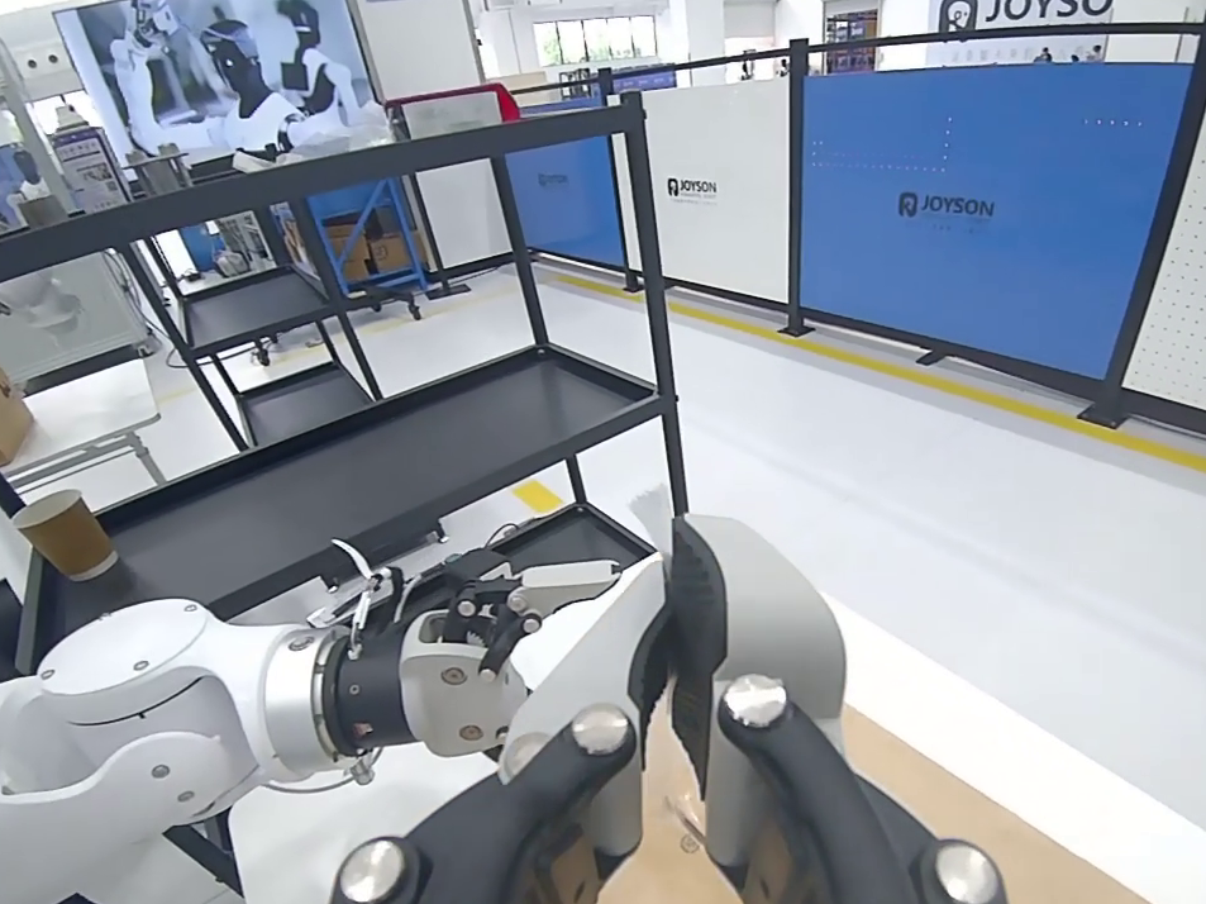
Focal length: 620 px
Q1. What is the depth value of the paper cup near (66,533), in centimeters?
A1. 61

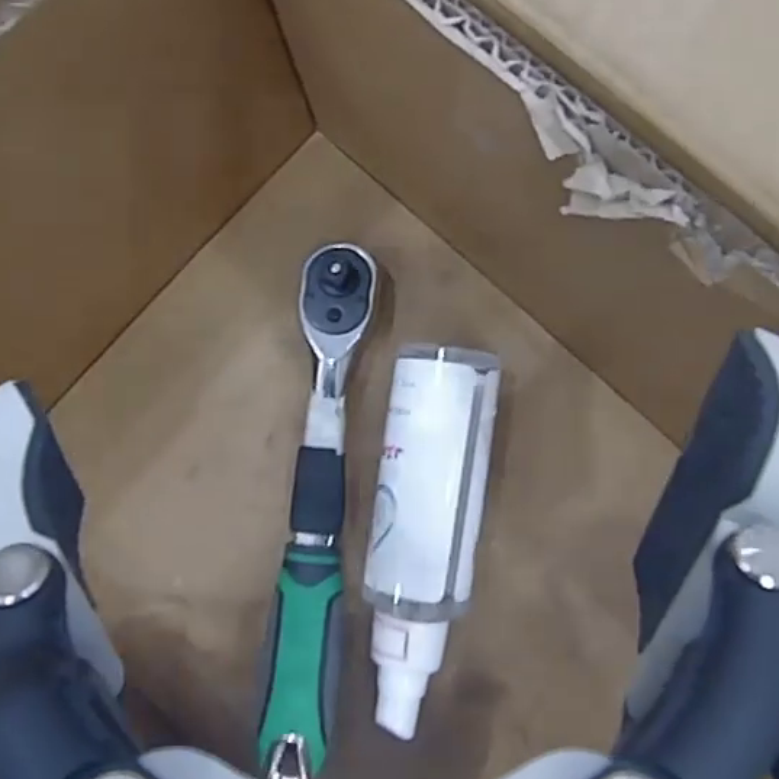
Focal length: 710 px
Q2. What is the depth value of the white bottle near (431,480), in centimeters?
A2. 25

